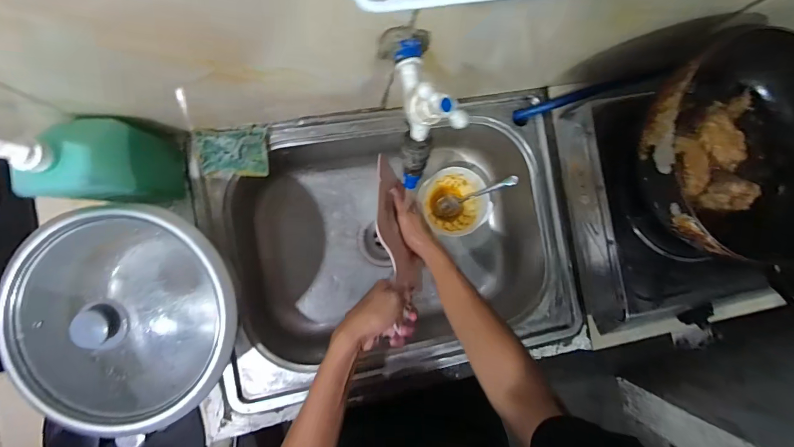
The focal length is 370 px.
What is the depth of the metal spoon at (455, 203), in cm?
74.7
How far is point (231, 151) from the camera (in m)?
0.539
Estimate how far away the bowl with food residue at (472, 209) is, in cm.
74.6
